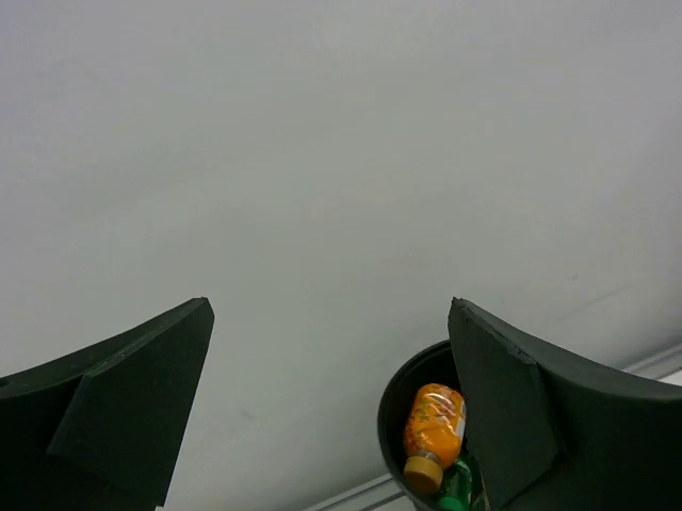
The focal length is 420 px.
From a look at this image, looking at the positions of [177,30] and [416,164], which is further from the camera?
[416,164]

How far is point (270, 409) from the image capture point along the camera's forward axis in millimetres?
626

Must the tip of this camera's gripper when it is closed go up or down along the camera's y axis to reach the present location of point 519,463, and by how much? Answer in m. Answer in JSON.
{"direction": "down", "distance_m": 0.026}

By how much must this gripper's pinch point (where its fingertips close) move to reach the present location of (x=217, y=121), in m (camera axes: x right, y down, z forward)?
(-0.132, -0.166, 0.307)

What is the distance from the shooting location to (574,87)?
53.8 centimetres

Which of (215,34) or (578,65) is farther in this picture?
(578,65)

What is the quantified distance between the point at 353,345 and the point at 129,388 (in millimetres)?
534

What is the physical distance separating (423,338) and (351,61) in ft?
1.325

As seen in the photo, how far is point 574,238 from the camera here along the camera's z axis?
637 millimetres

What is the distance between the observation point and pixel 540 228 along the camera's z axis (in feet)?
2.015

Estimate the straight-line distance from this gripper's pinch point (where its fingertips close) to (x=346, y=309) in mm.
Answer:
444

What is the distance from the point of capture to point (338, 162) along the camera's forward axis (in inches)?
19.87

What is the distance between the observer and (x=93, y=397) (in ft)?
0.268

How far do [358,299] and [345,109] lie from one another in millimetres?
255

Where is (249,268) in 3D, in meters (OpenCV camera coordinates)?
(-0.121, 0.016, 0.532)

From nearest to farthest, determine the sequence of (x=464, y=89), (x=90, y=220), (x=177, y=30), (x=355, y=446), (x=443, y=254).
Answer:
1. (x=177, y=30)
2. (x=90, y=220)
3. (x=464, y=89)
4. (x=443, y=254)
5. (x=355, y=446)

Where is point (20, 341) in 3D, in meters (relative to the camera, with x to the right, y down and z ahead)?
(-0.392, 0.103, 0.500)

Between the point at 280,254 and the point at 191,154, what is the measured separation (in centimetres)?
16.0

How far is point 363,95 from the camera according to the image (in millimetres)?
481

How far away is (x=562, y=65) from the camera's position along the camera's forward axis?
0.522 meters

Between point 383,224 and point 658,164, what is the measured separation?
433mm

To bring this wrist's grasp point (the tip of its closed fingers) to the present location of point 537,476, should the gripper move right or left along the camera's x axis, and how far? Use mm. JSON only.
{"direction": "right", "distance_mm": 44}

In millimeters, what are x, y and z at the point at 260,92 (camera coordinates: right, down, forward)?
(-92, -179, 454)

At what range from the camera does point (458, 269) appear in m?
0.609

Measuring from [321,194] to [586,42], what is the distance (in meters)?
0.383

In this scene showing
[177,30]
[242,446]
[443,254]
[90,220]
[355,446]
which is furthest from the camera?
[355,446]

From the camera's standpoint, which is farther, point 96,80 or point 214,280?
point 214,280
